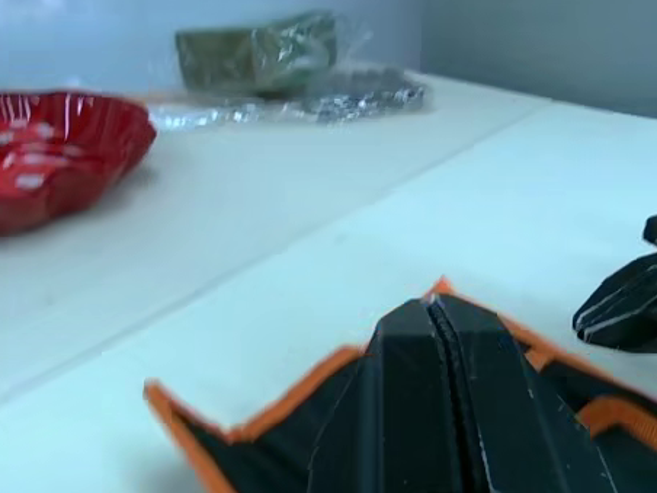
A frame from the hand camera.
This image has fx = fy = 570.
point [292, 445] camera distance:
8 inches
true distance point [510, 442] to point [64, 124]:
21 inches
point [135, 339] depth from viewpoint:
11 inches
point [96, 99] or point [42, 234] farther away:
point [96, 99]
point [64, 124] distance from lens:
20 inches
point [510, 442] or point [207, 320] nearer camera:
point [510, 442]
